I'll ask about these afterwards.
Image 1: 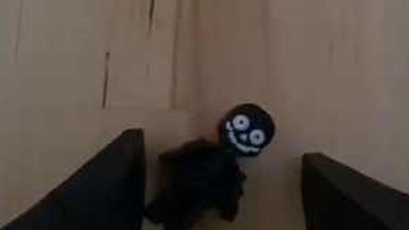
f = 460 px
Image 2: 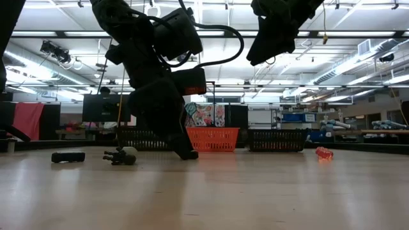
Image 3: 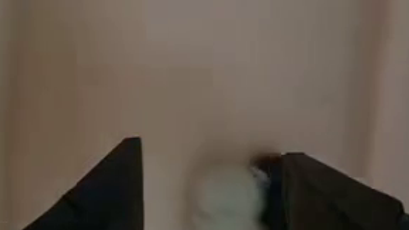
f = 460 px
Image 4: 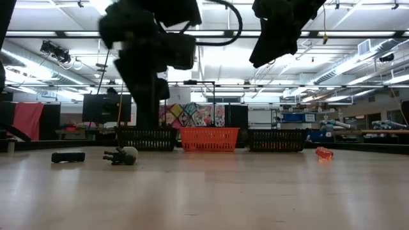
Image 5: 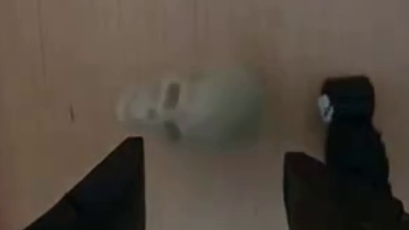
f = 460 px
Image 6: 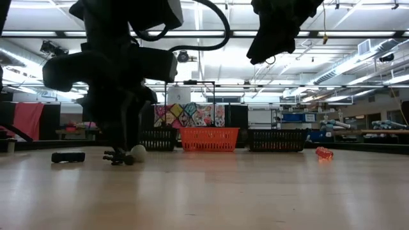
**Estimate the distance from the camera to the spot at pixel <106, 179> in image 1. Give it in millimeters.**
Looks like 84 millimetres.

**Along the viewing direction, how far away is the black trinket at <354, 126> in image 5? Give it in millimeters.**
115 millimetres or so.

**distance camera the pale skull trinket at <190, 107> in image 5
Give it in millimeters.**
Its depth is about 115 millimetres.

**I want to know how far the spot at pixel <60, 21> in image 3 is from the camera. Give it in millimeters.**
About 145 millimetres.

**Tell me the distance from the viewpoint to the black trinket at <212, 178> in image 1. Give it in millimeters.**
Somewhere near 97 millimetres.

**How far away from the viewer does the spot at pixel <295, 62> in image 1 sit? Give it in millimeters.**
Roughly 108 millimetres.

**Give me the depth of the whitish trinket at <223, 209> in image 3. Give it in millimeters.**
That's 171 millimetres.

